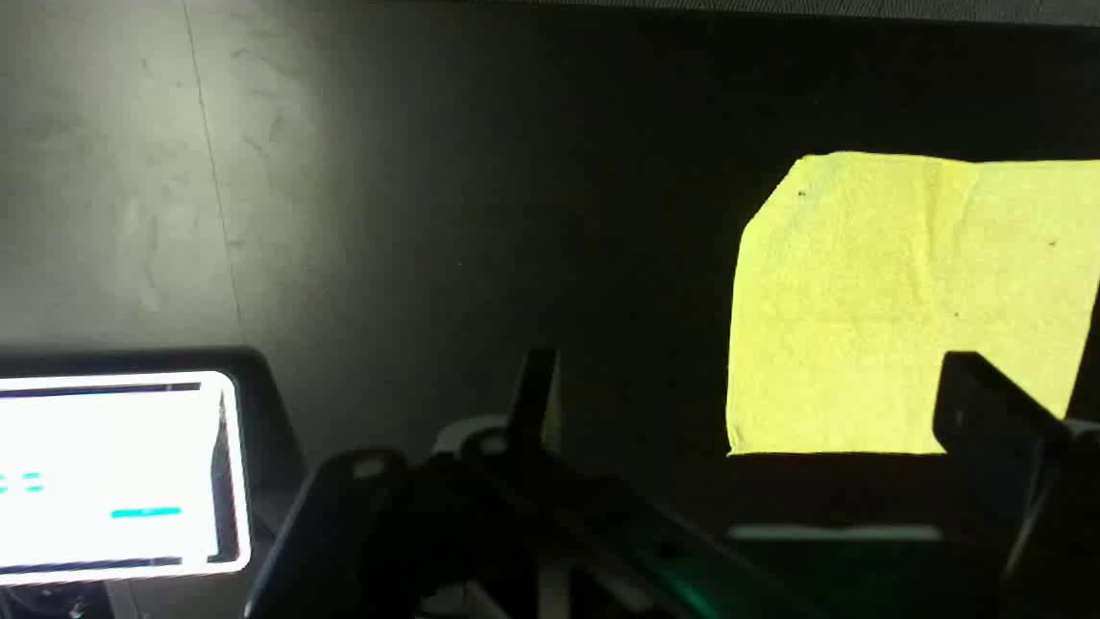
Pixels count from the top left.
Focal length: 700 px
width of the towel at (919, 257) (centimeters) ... 34.7
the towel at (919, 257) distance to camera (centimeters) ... 65.2
